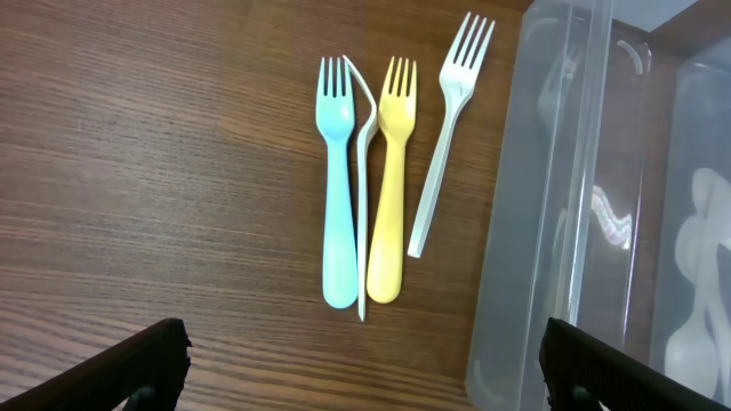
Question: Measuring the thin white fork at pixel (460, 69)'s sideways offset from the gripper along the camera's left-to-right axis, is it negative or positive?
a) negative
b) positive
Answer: b

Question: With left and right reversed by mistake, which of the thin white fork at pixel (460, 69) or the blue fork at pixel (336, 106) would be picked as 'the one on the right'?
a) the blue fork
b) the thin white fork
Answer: a

